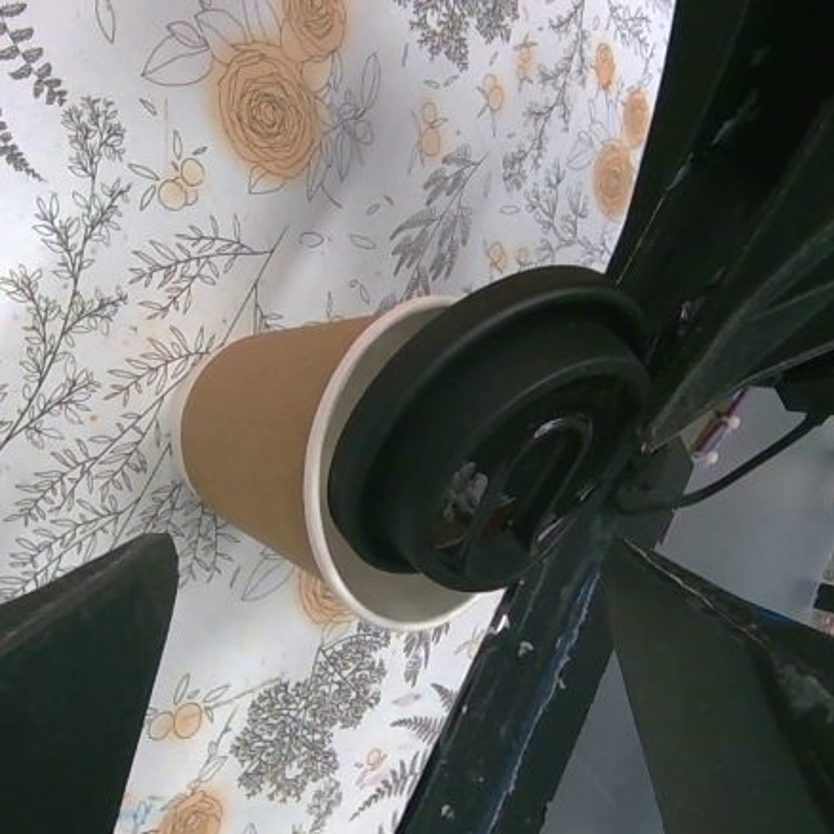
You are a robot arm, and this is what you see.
**The cup at [265, 408] right of the gripper?**
no

**With 4 centimetres more along my pointing direction, would I still be short of the cup at [265, 408]?**
yes

